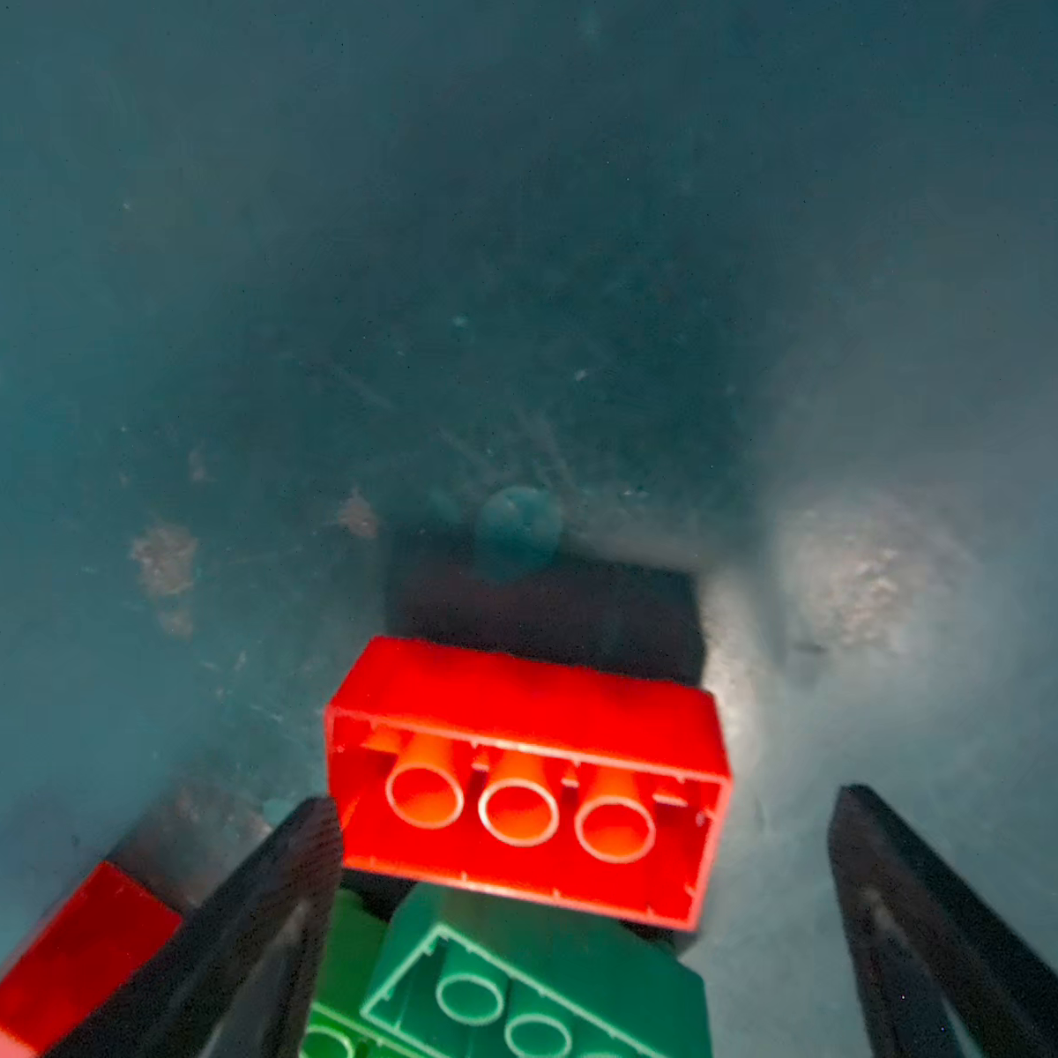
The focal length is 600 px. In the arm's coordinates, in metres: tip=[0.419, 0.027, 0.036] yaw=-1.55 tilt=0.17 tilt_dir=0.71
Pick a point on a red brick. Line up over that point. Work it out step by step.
Red brick: pixel (530, 733)
Spot straight below the gripper: (555, 829)
Gap right in the picture ≈ -0.005 m
Gap up in the picture ≈ 0.016 m
Picture right, in the arm's axes = (cos(yaw), sin(yaw)) = (cos(-1.55), sin(-1.55)) = (0.021, -1.000)
Picture up, in the arm's axes = (-sin(yaw), cos(yaw)) = (1.000, 0.021)
Move = gap right × picture right + gap up × picture up = -0.005 × (0.021, -1.000) + 0.016 × (1.000, 0.021) = (0.016, 0.005) m
Target = tip + move = (0.419, 0.027) + (0.016, 0.005) = (0.435, 0.032) m
Length of the move = √(0.016² + 0.005²) = 0.017 m
Already lined up (within 0.02 m)? 0.017 < 0.02, so yes
